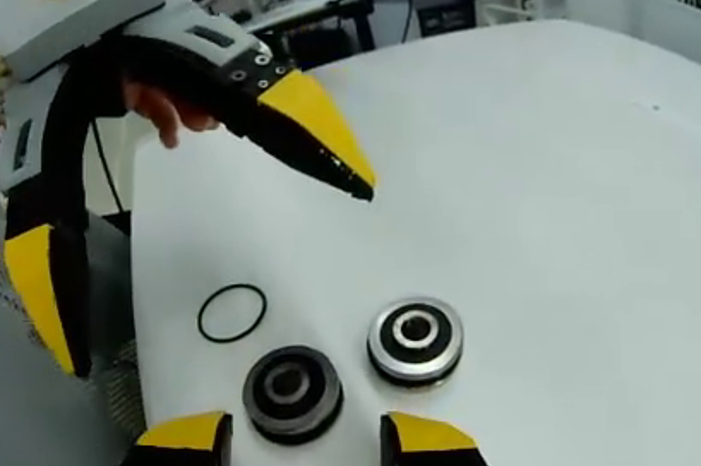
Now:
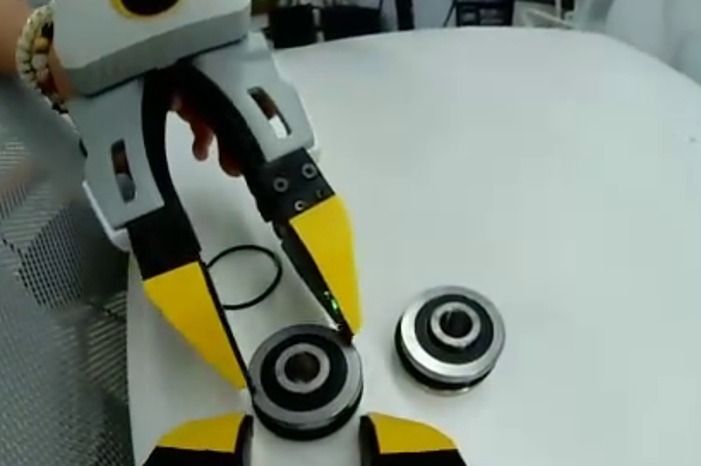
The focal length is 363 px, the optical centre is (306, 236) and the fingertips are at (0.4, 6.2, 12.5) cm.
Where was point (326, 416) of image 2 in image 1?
[311, 420]
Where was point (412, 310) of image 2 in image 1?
[377, 322]
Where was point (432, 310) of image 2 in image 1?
[394, 320]
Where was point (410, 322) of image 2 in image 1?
[376, 333]
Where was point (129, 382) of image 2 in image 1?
[147, 421]
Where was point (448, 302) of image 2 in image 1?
[407, 311]
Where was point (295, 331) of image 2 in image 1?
[279, 353]
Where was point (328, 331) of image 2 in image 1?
[306, 349]
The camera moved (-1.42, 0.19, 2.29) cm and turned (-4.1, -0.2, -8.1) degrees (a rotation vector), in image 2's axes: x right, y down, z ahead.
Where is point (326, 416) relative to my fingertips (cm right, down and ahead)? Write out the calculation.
In image 1: (311, 420)
Lens distortion: too large to triangulate
Depth by eye ≈ 10.9 cm
Right of the camera ≈ 0.7 cm
Down from the camera ≈ 5.9 cm
From the fingertips = (right, down, depth) − fingertips = (0.7, 5.9, 10.9) − (0.4, 6.2, 12.5) = (0.3, -0.3, -1.6) cm
Between the fingers? yes
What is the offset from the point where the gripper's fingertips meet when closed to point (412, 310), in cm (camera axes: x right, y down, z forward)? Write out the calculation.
In image 1: (377, 322)
Lens distortion: small
With the camera's turn undone = (377, 322) rotated by (4.1, 0.2, 8.1) degrees = (366, 304)
Disparity in x = 366 − 412 = -46 px
Pixels from centre = 366 − 306 = 60 px
Depth = (focal length × move right − pixels from centre × move ahead) / disparity = (363 × (-1.42) − 60 × 2.29) / (-46) = (-515.46 − 137.4) / (-46) = -652.86 / (-46) = 14.2 cm
Right of the camera ≈ 4.3 cm
Down from the camera ≈ 3.1 cm
From the fingertips = (right, down, depth) − fingertips = (4.3, 3.1, 14.2) − (0.4, 6.2, 12.5) = (3.9, -3.1, 1.7) cm
Between the fingers? no
